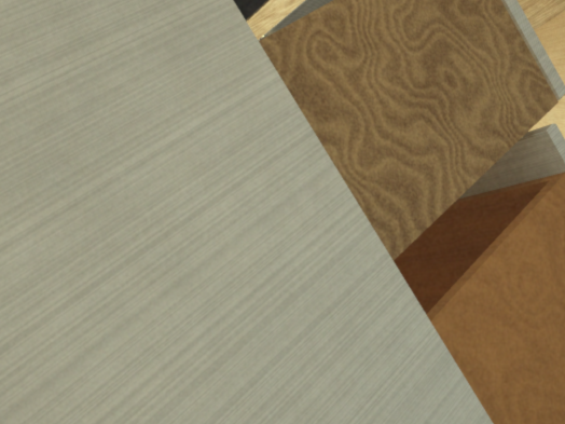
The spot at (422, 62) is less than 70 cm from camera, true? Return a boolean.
true
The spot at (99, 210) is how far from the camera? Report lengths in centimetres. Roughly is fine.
23 cm
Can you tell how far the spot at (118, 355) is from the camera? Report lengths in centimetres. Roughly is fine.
23 cm
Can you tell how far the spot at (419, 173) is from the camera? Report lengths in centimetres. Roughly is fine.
34 cm
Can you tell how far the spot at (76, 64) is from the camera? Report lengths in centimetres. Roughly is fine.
24 cm
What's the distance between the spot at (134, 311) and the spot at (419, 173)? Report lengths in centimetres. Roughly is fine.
18 cm
